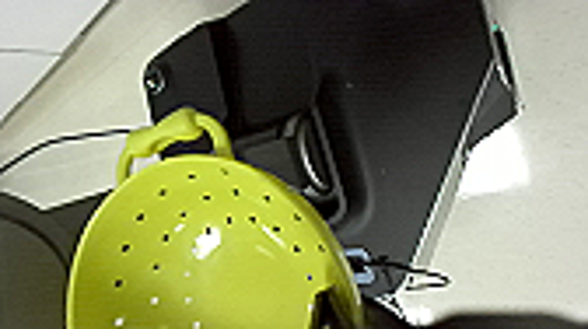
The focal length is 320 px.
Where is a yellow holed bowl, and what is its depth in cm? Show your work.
Pixel: (236, 260)
Edges: (82, 241), (334, 241)
Apparent span = 334 - 82 = 252 px
True span: about 11.0 cm
Distance = focal length * true span / apparent span = 320 * 11.0 / 252 = 14.0 cm
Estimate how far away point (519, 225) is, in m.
0.645
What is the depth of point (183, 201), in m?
0.147
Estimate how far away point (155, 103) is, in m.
0.696
